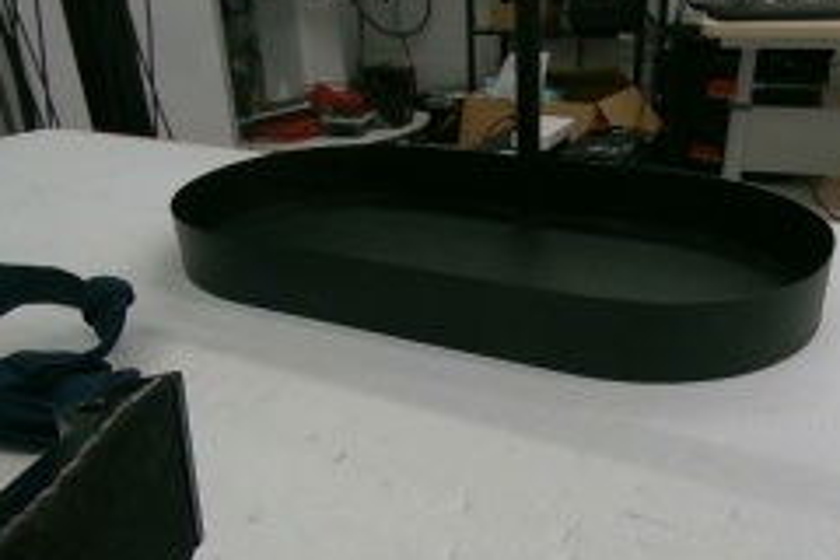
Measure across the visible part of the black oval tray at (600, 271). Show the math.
True span ~ 25.0 cm
Edges: (177, 227), (821, 293)
Span in pixels = sqrt((821 - 177)**2 + (293 - 227)**2) = 647 px
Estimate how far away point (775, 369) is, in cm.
26.3
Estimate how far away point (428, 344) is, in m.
0.28
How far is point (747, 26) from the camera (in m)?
1.26
